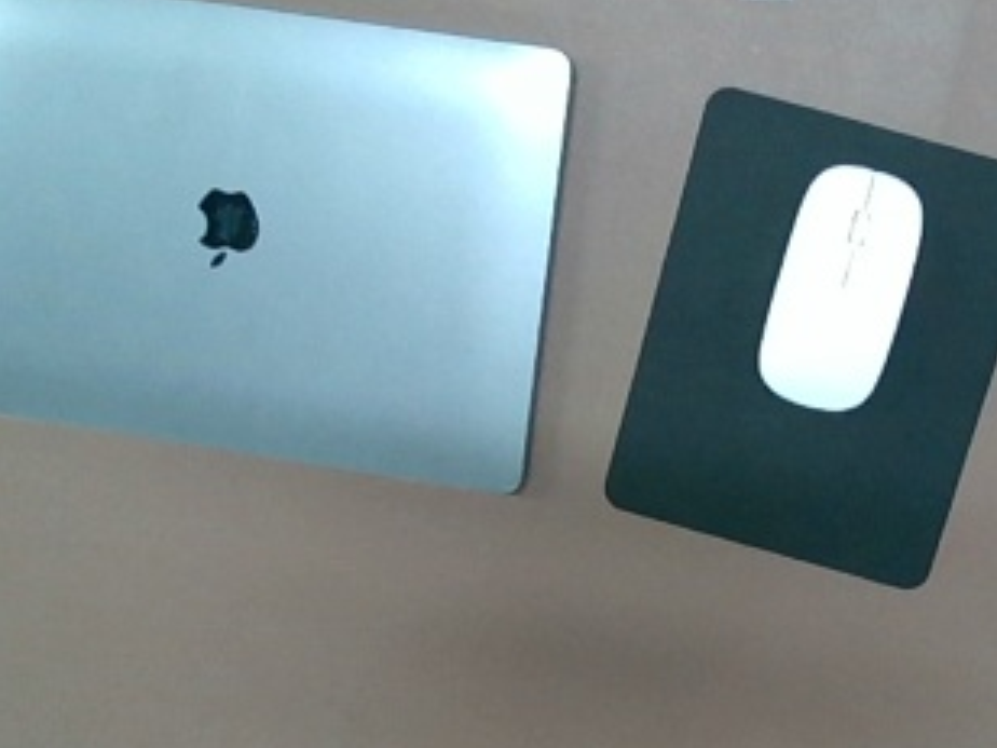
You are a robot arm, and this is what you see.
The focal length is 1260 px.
> What's the white mouse located at 836,283's width (inches)?
about 2.3 inches
> Measure longest side of the white mouse located at 836,283. I need it in inches.
about 4.5 inches
> Give me the depth of the closed silver laptop located at 247,231. I need it in inches.
about 23.1 inches
> Depth of the white mouse located at 836,283 from the viewer (inches)?
about 23.0 inches
> Distance from the white mouse located at 836,283 to the closed silver laptop located at 247,231 (inches)?
about 10.9 inches
